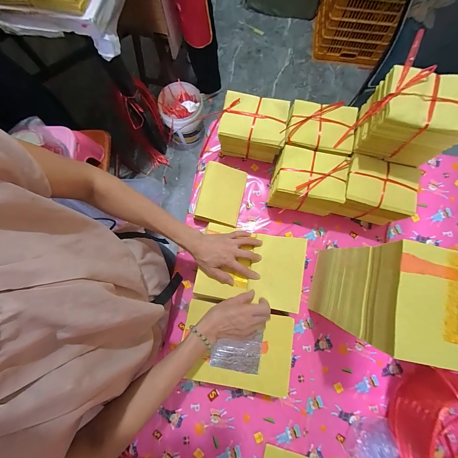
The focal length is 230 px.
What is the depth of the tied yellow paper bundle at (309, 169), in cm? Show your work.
Opposite edges: (272, 176), (346, 189)
True size ≈ 19.9 cm
Size in the image = √((346 − 272)² + (189 − 176)²) = 75 px
Depth = focal length × true size / size in the image = 230 × 19.9 / 75 = 61.0 cm
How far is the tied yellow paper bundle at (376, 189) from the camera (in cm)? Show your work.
Opposite edges: (346, 185), (417, 202)
True size ≈ 19.0 cm
Size in the image = √((417 − 346)² + (202 − 185)²) = 73 px
Depth = focal length × true size / size in the image = 230 × 19.0 / 73 = 59.9 cm
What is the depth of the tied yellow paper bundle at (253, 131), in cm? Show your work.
Opposite edges: (219, 123), (285, 135)
True size ≈ 18.7 cm
Size in the image = √((285 − 219)² + (135 − 123)²) = 67 px
Depth = focal length × true size / size in the image = 230 × 18.7 / 67 = 64.2 cm
